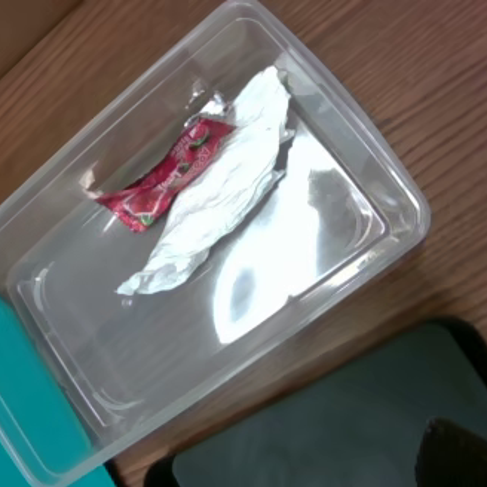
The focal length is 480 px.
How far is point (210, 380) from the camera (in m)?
0.397
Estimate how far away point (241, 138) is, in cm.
35.6
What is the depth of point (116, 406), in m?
0.425
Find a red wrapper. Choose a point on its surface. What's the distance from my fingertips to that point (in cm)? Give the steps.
Where the fingertips would meet: pixel (182, 442), depth: about 9.5 cm
Red wrapper: pixel (140, 202), depth: about 38.7 cm
Ahead = object depth - fingertip depth = 38.7 - 9.5 = 29.2 cm
Right of the fingertips: about -3.5 cm
Down from the fingertips: about -8.5 cm
Distance = sqrt(ahead^2 + right^2 + down^2) = sqrt(29.2^2 + (-3.5)^2 + (-8.5)^2) = 30.6 cm
